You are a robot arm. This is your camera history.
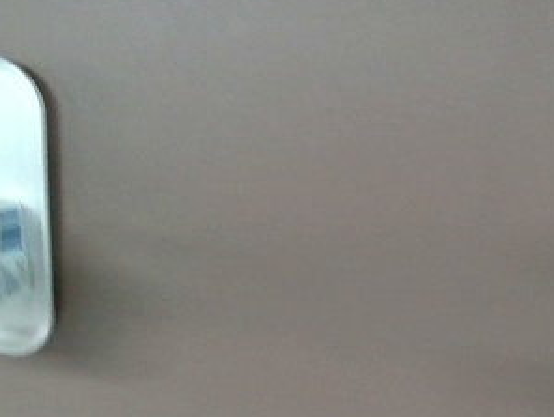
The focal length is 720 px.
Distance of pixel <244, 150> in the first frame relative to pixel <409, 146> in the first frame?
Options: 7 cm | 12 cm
12 cm
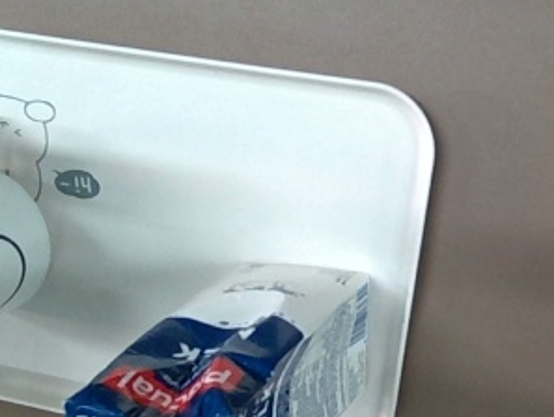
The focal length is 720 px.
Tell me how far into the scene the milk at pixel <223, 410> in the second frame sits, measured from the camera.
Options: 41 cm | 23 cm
23 cm
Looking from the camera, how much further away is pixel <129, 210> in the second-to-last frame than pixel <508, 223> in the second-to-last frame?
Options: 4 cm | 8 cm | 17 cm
8 cm
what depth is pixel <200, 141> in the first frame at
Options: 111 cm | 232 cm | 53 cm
53 cm
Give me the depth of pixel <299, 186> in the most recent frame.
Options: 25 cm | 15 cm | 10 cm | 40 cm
40 cm
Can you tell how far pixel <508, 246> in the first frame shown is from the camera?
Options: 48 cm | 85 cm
48 cm
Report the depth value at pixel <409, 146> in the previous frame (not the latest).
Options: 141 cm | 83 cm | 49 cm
49 cm
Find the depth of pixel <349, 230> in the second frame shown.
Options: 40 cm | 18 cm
40 cm
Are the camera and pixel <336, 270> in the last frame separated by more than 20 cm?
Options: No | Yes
Yes
